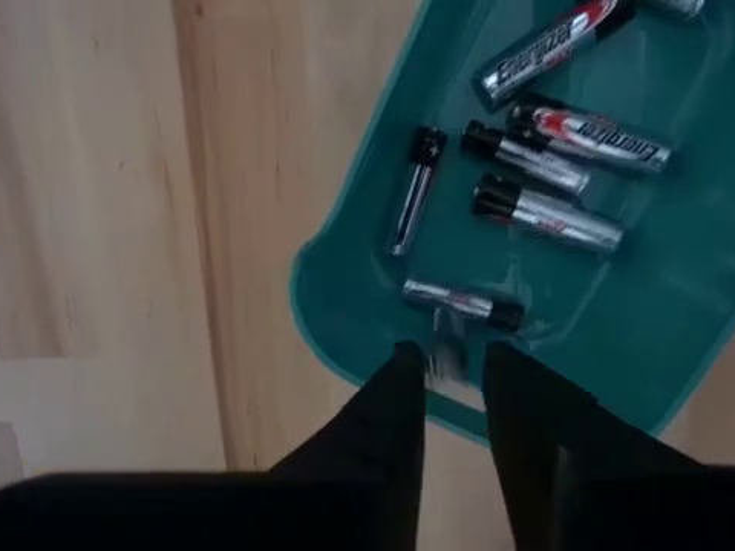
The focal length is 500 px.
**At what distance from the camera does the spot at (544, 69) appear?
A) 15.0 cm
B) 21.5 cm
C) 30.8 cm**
A

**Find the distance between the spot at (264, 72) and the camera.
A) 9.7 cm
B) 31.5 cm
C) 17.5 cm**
C

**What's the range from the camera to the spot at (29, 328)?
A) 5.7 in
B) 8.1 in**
B

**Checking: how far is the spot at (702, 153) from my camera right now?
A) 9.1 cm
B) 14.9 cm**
B

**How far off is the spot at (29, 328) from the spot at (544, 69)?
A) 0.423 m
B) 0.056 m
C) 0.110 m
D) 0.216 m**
D

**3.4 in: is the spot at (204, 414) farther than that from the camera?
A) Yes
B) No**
A

